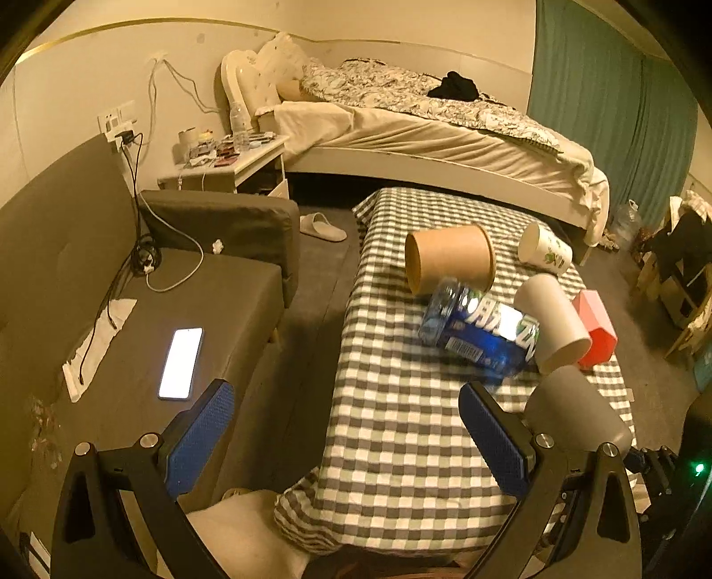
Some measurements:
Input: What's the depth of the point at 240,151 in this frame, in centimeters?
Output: It's roughly 87.9 cm from the lens.
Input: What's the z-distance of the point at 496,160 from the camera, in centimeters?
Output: It's 102.5 cm away.
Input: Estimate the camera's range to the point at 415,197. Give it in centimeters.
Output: That's 50.6 cm.
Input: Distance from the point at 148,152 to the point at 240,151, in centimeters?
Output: Around 37.6 cm, point to point.
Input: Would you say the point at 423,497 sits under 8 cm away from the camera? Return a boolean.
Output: false
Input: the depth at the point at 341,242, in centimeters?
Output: The point at 341,242 sits about 126.6 cm away.
